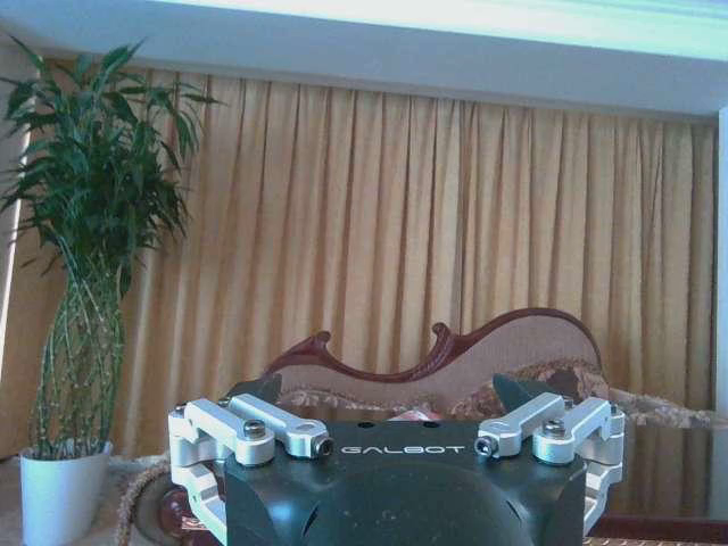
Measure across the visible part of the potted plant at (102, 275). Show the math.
Physical size ≈ 192.8 cm
Edges: (93, 514), (111, 51)
Size in pixels = √((111 - 93)² + (514 - 51)²) = 463 px
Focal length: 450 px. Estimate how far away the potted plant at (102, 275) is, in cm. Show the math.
Depth = focal length · physical size / size in pixels = 450 · 192.8 / 463 = 187.4 cm
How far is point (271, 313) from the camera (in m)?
2.63
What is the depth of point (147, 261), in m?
2.57
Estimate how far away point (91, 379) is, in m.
2.03
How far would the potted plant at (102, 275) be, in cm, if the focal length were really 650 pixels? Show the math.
Depth = focal length · physical size / size in pixels = 650 · 192.8 / 463 = 270.7 cm
